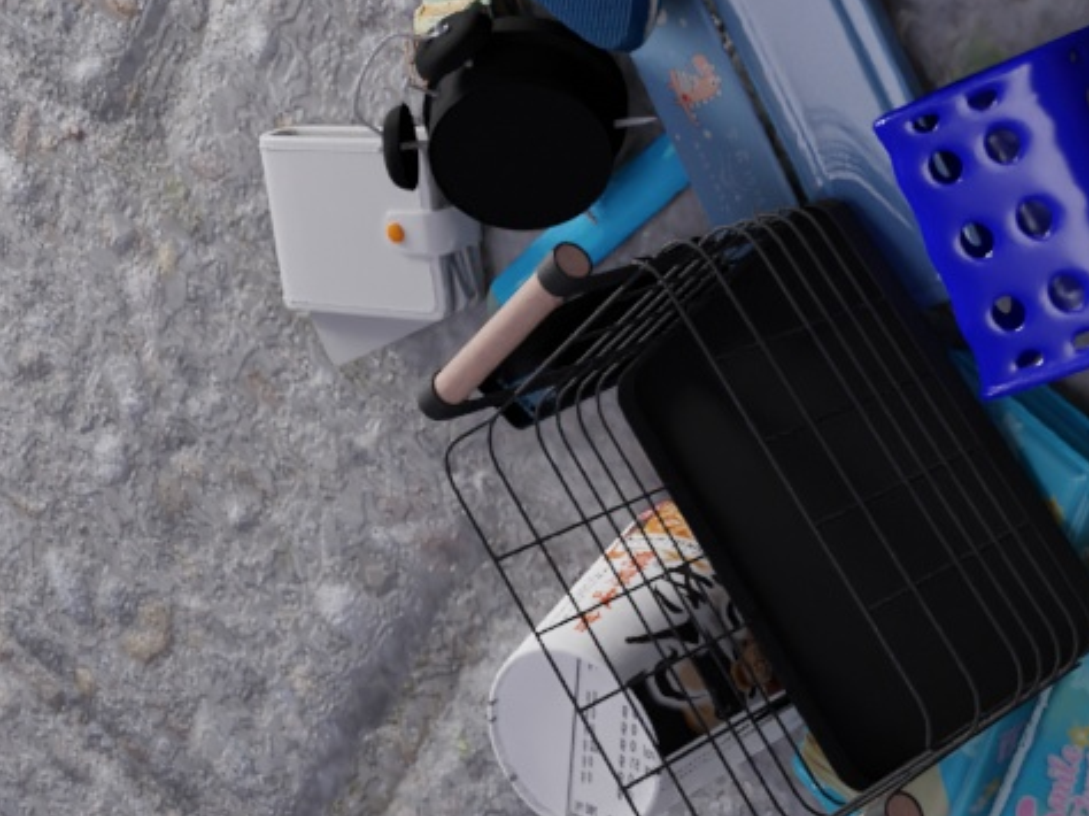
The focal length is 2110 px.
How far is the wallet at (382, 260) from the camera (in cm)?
100.0
